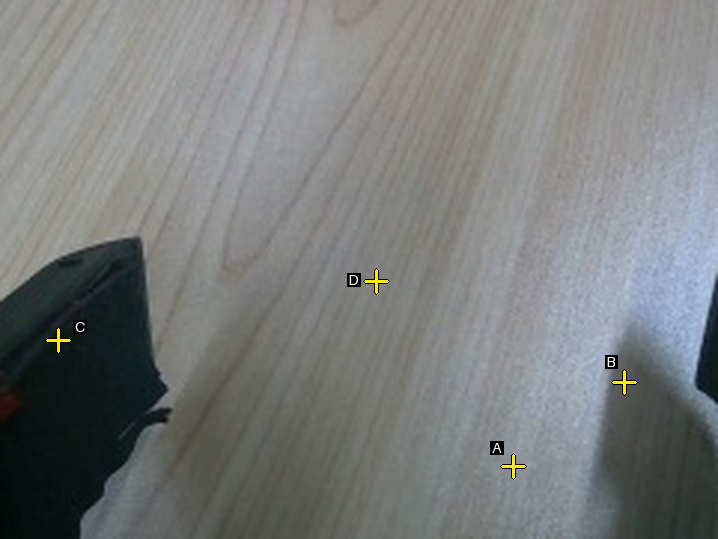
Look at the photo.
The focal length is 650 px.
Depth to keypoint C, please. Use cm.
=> Looks like 6.9 cm.
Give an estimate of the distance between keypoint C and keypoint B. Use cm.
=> 8.4 cm or so.
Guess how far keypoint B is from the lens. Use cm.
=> Maybe 10.5 cm.
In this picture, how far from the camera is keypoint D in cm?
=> That's 11.3 cm.
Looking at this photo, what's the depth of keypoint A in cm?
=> Roughly 10.1 cm.
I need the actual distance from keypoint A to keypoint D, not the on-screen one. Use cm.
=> Best guess: 3.8 cm.
